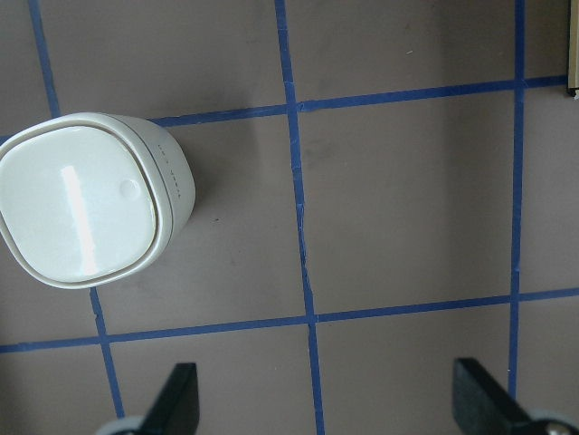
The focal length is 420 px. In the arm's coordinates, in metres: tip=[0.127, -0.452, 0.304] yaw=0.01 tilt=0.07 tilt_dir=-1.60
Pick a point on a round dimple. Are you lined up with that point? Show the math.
Round dimple: pixel (132, 188)
Going straight down, the gripper lands at: (303, 224)
Gap right in the image ≈ -0.130 m
Gap up in the image ≈ 0.057 m
Image right, in the arm's axes = (cos(yaw), sin(yaw)) = (cos(0.01), sin(0.01)) = (1.000, 0.010)
Image up, in the arm's axes = (-sin(yaw), cos(yaw)) = (-0.010, 1.000)
Move = gap right * image right + gap up * image up = -0.130 * (1.000, 0.010) + 0.057 * (-0.010, 1.000) = (-0.131, 0.056) m
Target = tip + move = (0.127, -0.452) + (-0.131, 0.056) = (-0.004, -0.396) m
Distance to move = sqrt((-0.131)^2 + 0.056^2) = 0.142 m
Lined up (within 0.02 m)? 0.142 >= 0.02, so no
